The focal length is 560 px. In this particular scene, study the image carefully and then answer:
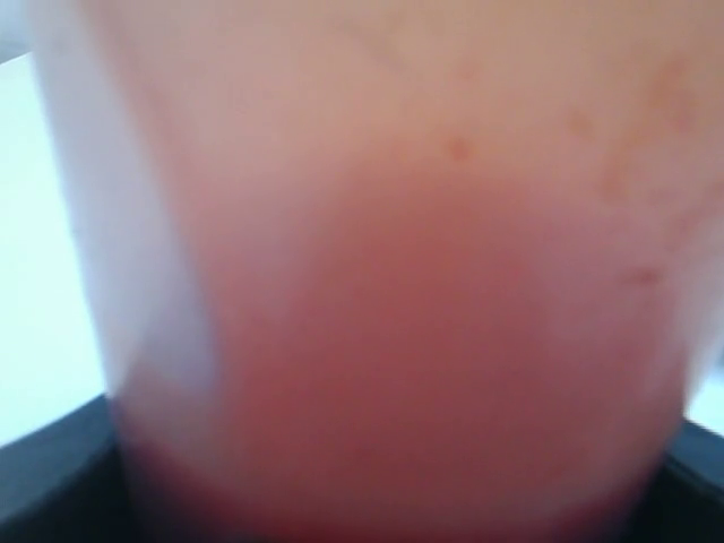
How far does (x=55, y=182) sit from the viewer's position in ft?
0.838

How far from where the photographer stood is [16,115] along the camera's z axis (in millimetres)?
320

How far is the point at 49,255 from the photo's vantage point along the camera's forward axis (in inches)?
8.24

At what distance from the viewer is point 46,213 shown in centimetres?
23.3
